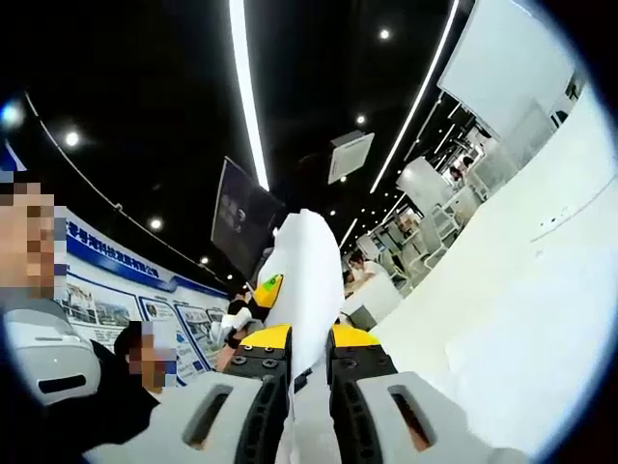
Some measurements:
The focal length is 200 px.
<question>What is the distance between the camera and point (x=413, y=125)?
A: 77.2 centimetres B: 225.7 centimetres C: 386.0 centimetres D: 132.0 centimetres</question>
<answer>C</answer>
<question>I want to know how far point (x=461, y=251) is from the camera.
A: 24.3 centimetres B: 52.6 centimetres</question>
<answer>B</answer>
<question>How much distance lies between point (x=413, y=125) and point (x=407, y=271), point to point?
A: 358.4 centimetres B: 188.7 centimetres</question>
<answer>A</answer>
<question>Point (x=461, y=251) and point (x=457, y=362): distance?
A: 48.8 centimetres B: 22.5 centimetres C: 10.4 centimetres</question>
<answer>A</answer>
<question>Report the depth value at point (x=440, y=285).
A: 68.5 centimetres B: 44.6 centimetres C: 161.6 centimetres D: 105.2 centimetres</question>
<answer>B</answer>
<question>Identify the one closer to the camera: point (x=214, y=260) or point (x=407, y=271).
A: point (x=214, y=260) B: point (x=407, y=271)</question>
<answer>B</answer>
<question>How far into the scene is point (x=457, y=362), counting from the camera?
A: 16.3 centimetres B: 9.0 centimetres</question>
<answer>A</answer>
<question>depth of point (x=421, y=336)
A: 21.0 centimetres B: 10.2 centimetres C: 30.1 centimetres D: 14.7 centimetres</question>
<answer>C</answer>
